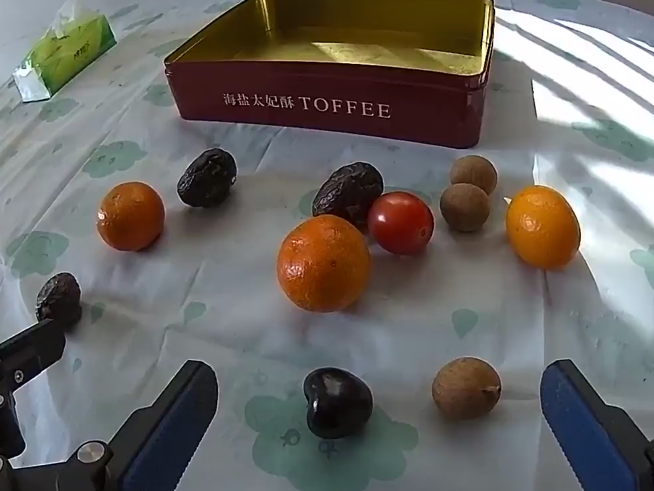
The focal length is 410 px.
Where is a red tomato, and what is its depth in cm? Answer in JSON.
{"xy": [399, 218], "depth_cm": 18.3}
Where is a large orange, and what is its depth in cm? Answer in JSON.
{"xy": [325, 260], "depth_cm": 15.9}
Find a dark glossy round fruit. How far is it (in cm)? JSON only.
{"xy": [340, 401], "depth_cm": 13.8}
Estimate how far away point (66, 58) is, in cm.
36.0
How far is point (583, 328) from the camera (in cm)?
17.1
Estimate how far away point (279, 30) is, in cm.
37.0
